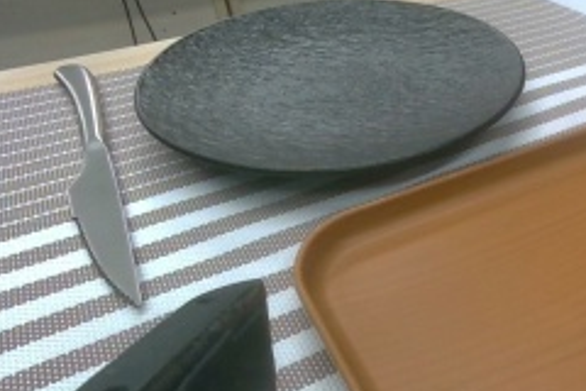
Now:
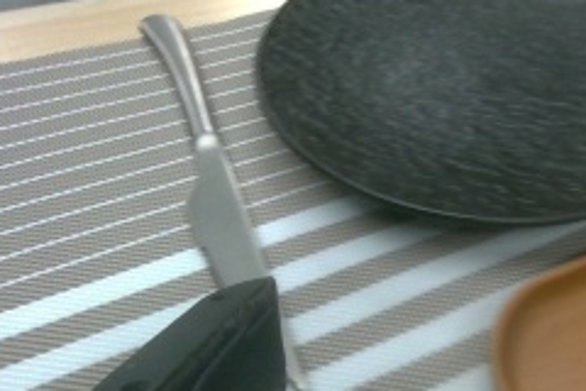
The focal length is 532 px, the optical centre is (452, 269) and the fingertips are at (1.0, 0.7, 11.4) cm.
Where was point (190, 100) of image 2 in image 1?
[86, 119]
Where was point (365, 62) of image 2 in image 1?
[231, 79]
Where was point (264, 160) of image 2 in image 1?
[146, 159]
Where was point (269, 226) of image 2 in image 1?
[139, 203]
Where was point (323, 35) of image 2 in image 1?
[198, 65]
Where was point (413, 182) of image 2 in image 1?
[264, 153]
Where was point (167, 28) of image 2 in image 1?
[78, 73]
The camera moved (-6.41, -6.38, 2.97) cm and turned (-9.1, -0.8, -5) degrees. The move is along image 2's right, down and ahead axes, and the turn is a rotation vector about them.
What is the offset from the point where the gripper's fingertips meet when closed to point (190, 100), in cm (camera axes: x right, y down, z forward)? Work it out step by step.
Match in image 1: (86, 119)
Lens distortion: small
Corrected for the turn = (86, 119) rotated by (9.1, 0.8, 5) degrees = (92, -9)
Shift in y = -9 - 100 = -109 px
Pixels from centre = -9 - 269 = -278 px
Depth = (focal length * move down - pixels from centre * move ahead) / shift = (532 * (-6.38) - (-278) * 2.97) / (-109) = (-3394.16 - (-825.66)) / (-109) = -2568.5 / (-109) = 23.6 cm
Right of the camera = (x - centre x) * depth / focal length = (190 - 452) * 23.6 / 532 = -11.6 cm
Down from the camera = (y - centre y) * depth / focal length = (100 - 269) * 23.6 / 532 = -7.5 cm
From the fingertips = (right, down, depth) - fingertips = (-11.6, -7.5, 23.6) - (1.0, 0.7, 11.4) = (-12.6, -8.2, 12.2) cm
Between the fingers? no
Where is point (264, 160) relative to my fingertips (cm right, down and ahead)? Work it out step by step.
Match in image 1: (146, 159)
Lens distortion: small
Corrected for the turn = (146, 159) rotated by (9.1, 0.8, 5) degrees = (155, 41)
Shift in y = 41 - 160 = -119 px
Pixels from centre = 41 - 269 = -228 px
Depth = (focal length * move down - pixels from centre * move ahead) / shift = (532 * (-6.38) - (-228) * 2.97) / (-119) = (-3394.16 - (-677.16)) / (-119) = -2717 / (-119) = 22.8 cm
Right of the camera = (x - centre x) * depth / focal length = (264 - 452) * 22.8 / 532 = -8.1 cm
Down from the camera = (y - centre y) * depth / focal length = (160 - 269) * 22.8 / 532 = -4.7 cm
From the fingertips = (right, down, depth) - fingertips = (-8.1, -4.7, 22.8) - (1.0, 0.7, 11.4) = (-9.1, -5.4, 11.4) cm
Between the fingers? no
